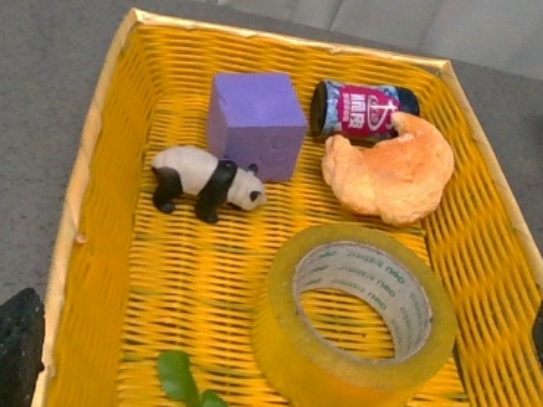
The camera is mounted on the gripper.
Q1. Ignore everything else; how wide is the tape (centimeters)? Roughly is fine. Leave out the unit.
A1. 11

